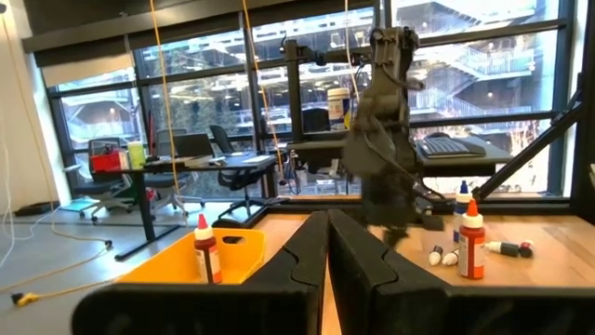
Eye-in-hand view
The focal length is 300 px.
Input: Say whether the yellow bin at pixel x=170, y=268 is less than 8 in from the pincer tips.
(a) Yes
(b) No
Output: (b) No
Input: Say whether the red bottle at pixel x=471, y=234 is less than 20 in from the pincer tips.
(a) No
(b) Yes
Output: (b) Yes
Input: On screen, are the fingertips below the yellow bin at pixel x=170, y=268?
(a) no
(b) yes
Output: (a) no
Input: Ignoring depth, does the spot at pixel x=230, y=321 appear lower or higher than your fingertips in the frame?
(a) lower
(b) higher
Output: (a) lower
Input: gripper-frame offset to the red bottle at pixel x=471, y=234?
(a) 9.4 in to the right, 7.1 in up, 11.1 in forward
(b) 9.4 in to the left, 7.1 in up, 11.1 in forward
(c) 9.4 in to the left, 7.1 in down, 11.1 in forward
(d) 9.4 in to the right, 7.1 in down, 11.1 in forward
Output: (d) 9.4 in to the right, 7.1 in down, 11.1 in forward
